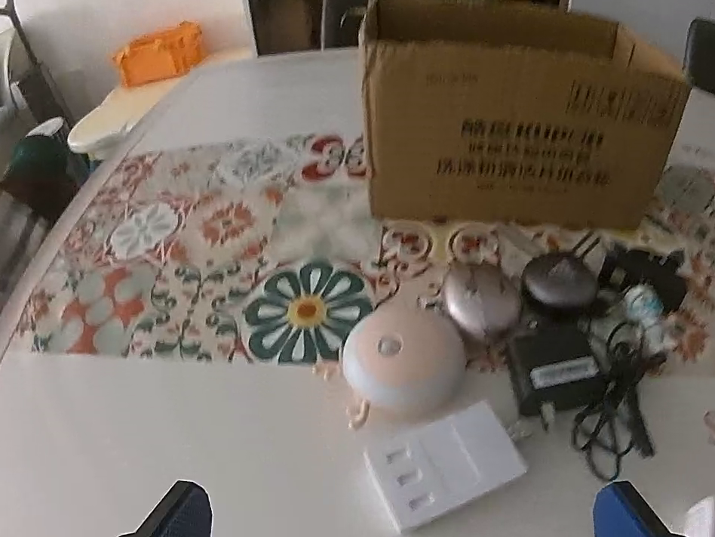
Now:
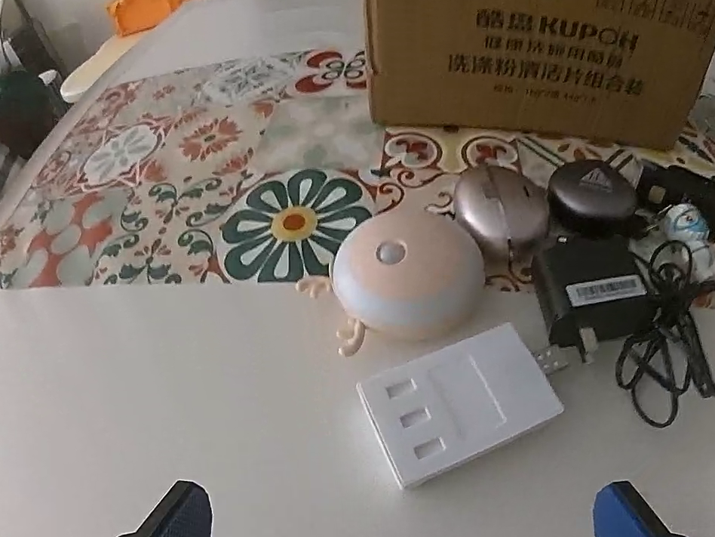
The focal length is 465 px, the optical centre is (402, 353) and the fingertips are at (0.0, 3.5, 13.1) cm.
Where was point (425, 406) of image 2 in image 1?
[418, 468]
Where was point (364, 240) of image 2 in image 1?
[368, 333]
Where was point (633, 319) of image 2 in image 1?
[588, 393]
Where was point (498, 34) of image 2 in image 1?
[480, 140]
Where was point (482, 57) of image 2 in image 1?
[466, 160]
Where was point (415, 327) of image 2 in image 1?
[409, 406]
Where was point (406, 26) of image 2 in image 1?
[400, 136]
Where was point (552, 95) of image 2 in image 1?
[528, 190]
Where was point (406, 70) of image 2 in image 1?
[401, 172]
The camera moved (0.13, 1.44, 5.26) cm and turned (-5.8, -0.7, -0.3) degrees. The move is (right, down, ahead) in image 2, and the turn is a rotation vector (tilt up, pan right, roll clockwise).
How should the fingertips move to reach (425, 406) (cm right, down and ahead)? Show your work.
Match in image 1: (418, 468)
Lens distortion: too large to triangulate
Estimated depth ≈ 18.7 cm
Right of the camera = (x − centre x) × depth ÷ focal length = (425 − 402) × 18.7 ÷ 465 = 0.9 cm
Down from the camera = (y − centre y) × depth ÷ focal length = (406 − 353) × 18.7 ÷ 465 = 2.1 cm
From the fingertips = (right, down, depth) − fingertips = (0.9, 2.1, 18.7) − (0.0, 3.5, 13.1) = (0.9, -1.4, 5.6) cm
Between the fingers? no
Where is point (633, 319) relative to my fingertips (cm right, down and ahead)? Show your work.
Match in image 1: (588, 393)
Lens distortion: too large to triangulate
Estimated depth ≈ 19.7 cm
Right of the camera ≈ 10.8 cm
Down from the camera ≈ -1.6 cm
From the fingertips = (right, down, depth) − fingertips = (10.8, -1.6, 19.7) − (0.0, 3.5, 13.1) = (10.8, -5.1, 6.6) cm
Between the fingers? no
